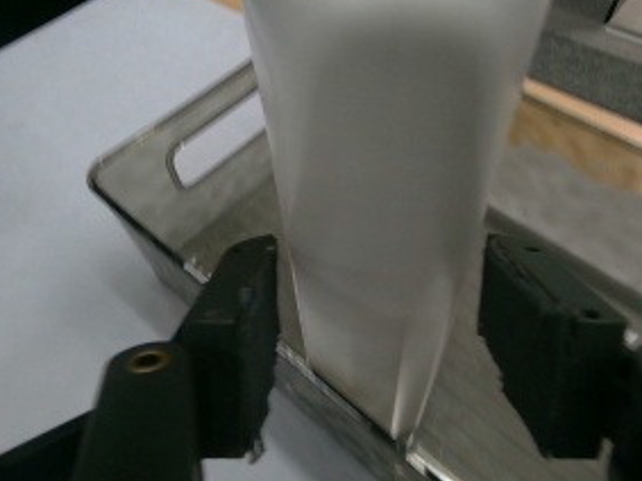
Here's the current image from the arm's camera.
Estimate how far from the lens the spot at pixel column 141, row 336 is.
0.242 metres.
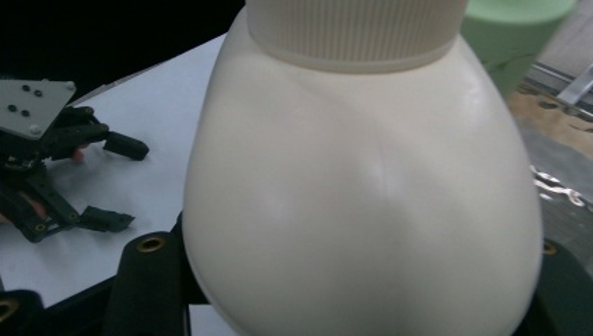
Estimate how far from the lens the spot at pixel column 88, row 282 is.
0.261 metres.
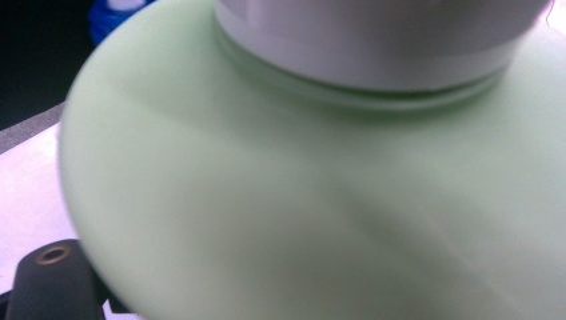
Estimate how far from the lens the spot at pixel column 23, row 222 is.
0.305 metres.
